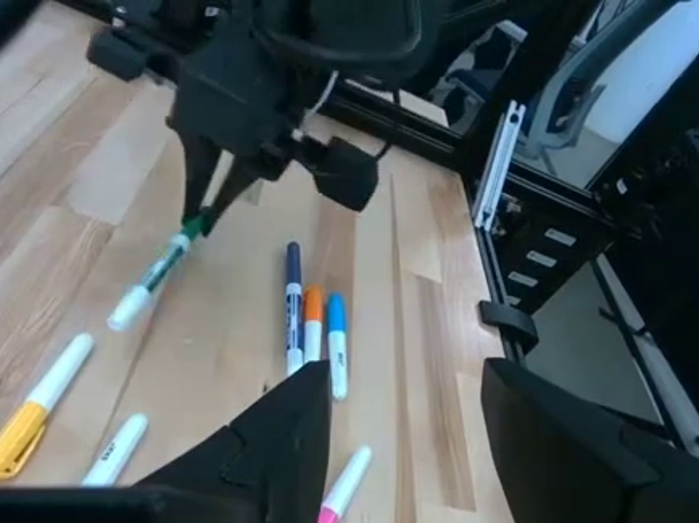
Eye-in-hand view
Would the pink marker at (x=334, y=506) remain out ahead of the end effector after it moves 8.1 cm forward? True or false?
True.
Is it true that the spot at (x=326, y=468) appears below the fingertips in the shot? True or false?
True.
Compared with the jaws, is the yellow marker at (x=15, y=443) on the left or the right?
Left.
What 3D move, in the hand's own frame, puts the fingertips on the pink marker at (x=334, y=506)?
Left: 2.6 cm, down: 14.4 cm and forward: 12.4 cm.
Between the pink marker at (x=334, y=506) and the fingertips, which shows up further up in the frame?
The fingertips.
